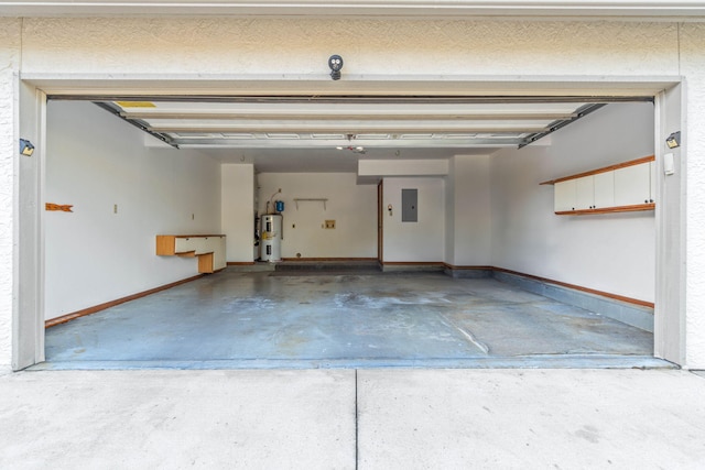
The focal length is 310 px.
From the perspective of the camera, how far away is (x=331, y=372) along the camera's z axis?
199cm

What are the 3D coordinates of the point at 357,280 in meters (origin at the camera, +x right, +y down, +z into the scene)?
(0.10, 0.89, 6.02)

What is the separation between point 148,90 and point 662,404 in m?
3.66

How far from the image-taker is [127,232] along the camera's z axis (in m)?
4.04

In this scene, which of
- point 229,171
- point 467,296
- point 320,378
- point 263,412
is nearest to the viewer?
point 263,412

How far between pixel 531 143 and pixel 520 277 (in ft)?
7.17

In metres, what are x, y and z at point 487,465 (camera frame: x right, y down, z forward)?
(0.53, 0.91, 1.21)

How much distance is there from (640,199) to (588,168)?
3.11 ft

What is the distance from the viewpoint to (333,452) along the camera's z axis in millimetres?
1278

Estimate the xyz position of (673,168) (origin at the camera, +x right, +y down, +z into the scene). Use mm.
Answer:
(2130, -438, 2029)

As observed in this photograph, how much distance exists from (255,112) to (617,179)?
3.78 m

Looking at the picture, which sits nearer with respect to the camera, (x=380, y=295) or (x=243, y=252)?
(x=380, y=295)

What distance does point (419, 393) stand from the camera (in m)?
1.73

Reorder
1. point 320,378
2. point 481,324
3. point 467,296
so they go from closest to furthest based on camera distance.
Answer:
point 320,378, point 481,324, point 467,296

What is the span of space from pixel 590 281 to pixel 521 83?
9.33 feet

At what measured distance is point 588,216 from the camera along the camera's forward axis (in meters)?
3.70

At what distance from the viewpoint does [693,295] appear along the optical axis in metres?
1.99

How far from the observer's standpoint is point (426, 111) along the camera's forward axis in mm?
3209

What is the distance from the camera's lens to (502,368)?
6.70ft

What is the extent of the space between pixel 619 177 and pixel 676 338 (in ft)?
5.73

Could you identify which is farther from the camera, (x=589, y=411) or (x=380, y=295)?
(x=380, y=295)

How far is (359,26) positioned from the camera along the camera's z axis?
1978 mm
